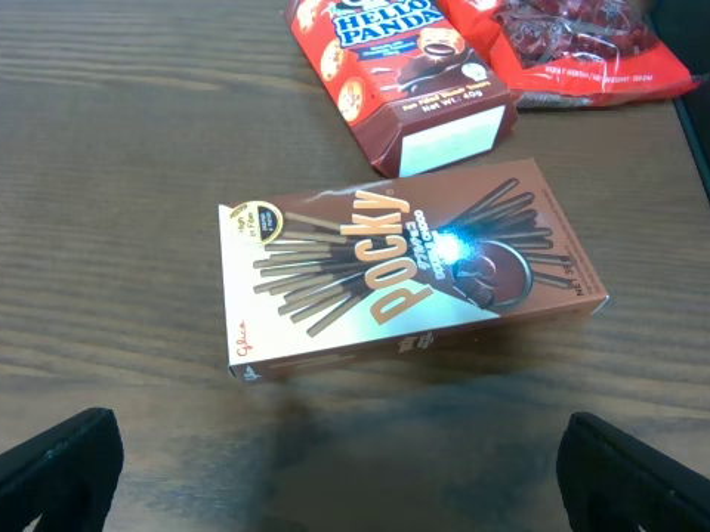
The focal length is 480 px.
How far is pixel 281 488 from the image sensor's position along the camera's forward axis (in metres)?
0.172

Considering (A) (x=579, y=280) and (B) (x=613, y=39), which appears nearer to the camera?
(A) (x=579, y=280)

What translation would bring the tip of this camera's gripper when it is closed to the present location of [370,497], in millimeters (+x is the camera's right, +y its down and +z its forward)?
(10, 49, 76)

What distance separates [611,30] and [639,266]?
13.1 centimetres

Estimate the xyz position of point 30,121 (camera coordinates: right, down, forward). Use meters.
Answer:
(-0.190, -0.084, 0.271)

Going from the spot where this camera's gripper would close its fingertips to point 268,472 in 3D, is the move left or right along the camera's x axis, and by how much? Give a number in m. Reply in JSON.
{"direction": "left", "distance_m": 0.027}

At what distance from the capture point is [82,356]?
197 millimetres

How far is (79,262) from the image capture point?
0.726ft

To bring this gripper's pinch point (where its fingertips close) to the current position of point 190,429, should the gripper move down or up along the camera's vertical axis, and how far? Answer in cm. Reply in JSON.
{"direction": "down", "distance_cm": 2.9}

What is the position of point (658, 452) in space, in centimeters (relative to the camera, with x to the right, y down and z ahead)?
(4.7, 2.9, 7.6)

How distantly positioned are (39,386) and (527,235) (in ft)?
0.691

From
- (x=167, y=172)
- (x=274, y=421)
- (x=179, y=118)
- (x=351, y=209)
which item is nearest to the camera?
(x=274, y=421)

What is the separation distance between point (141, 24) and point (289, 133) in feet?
0.506

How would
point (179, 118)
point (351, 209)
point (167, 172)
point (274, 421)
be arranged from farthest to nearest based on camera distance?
point (179, 118)
point (167, 172)
point (351, 209)
point (274, 421)

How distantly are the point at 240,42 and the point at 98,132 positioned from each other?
0.110 m

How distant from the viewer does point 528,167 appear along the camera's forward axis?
224 mm

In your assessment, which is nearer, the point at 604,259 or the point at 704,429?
the point at 704,429

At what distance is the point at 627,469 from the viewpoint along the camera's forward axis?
0.246 feet

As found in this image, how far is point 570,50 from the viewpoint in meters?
0.253

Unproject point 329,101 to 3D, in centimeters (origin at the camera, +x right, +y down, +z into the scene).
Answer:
(-1.5, -9.7, 28.2)

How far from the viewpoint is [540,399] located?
7.53 inches

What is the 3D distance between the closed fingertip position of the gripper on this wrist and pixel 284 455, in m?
0.094

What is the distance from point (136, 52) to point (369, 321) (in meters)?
0.250

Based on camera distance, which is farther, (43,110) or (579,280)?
(43,110)

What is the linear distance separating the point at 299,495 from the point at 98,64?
286 millimetres

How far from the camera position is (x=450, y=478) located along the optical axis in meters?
0.175

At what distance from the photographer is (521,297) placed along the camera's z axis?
0.188m
